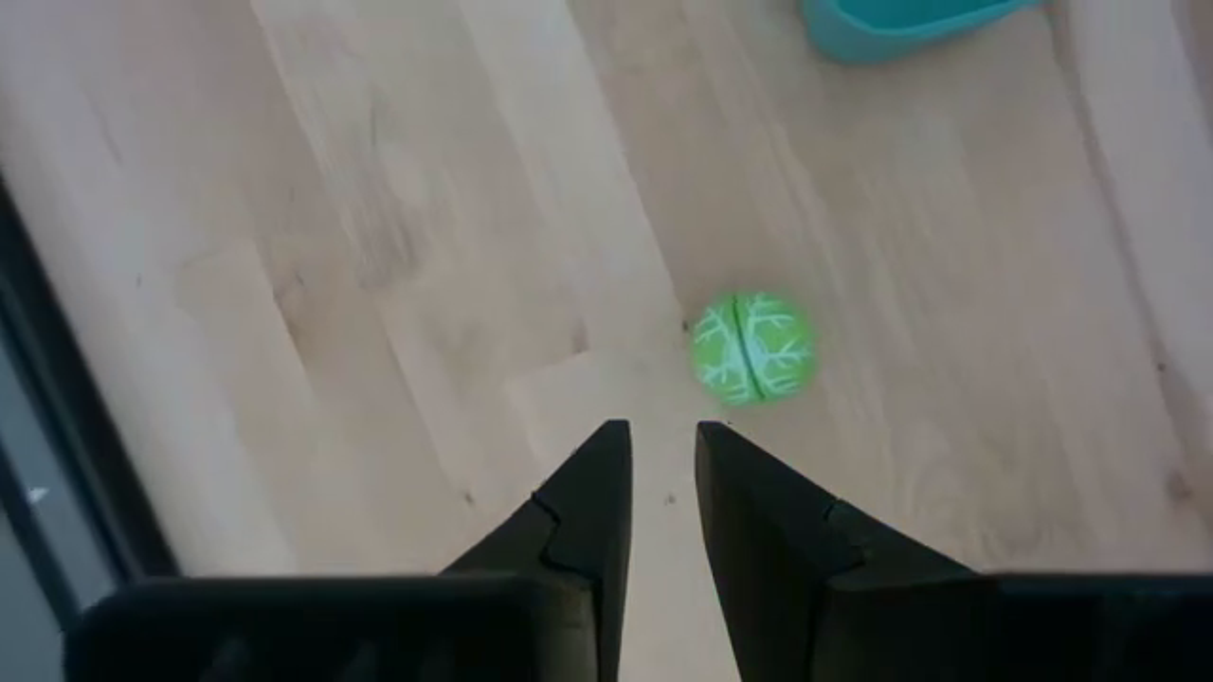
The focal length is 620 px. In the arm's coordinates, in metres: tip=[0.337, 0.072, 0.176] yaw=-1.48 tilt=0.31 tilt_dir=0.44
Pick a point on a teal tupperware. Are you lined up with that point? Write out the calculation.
Teal tupperware: at (865, 31)
Where the gripper would land: (677, 366)
Gap right in the picture ≈ 0.066 m
Gap up in the picture ≈ 0.123 m
Picture right, in the arm's axes = (cos(yaw), sin(yaw)) = (cos(-1.48), sin(-1.48)) = (0.091, -0.996)
Picture up, in the arm's axes = (-sin(yaw), cos(yaw)) = (0.996, 0.091)
Move = gap right * picture right + gap up * picture up = 0.066 * (0.091, -0.996) + 0.123 * (0.996, 0.091) = (0.129, -0.055) m
New position = tip + move = (0.337, 0.072) + (0.129, -0.055) = (0.466, 0.017) m
Length of the move = sqrt(0.129^2 + (-0.055)^2) = 0.140 m
Lined up (within 0.02 m)? 0.140 >= 0.02, so no
